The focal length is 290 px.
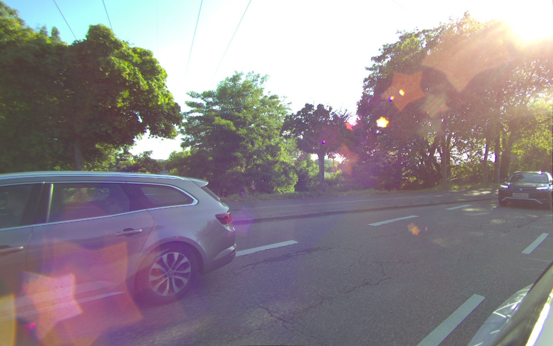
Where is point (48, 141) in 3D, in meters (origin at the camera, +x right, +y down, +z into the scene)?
(-6.86, -0.83, 8.75)

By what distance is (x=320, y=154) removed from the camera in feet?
48.1

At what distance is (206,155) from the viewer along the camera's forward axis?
23.5 metres

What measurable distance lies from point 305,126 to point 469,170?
34793 millimetres

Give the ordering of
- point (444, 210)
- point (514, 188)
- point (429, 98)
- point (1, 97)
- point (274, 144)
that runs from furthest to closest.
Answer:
point (274, 144), point (429, 98), point (514, 188), point (444, 210), point (1, 97)

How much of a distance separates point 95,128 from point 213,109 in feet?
68.3

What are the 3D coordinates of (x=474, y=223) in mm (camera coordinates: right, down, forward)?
(5817, 1498, 8237)

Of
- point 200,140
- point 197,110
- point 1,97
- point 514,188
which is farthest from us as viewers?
point 197,110

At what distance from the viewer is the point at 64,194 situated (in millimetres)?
3030

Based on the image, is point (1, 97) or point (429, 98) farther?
point (429, 98)

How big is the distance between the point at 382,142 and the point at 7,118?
21717 millimetres

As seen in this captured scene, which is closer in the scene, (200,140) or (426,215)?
(426,215)

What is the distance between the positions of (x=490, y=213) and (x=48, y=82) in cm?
1448

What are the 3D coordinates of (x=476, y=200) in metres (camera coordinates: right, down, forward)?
(10.81, 1.55, 15.18)

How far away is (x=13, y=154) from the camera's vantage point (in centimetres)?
853

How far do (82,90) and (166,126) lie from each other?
2.82 m

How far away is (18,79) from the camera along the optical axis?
7.21 m

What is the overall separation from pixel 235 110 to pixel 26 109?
20.7 meters

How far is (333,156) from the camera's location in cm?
1476

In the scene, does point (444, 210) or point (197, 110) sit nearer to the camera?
point (444, 210)

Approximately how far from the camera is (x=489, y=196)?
1666 cm

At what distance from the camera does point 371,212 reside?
1006 centimetres

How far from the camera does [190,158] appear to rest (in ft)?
85.6
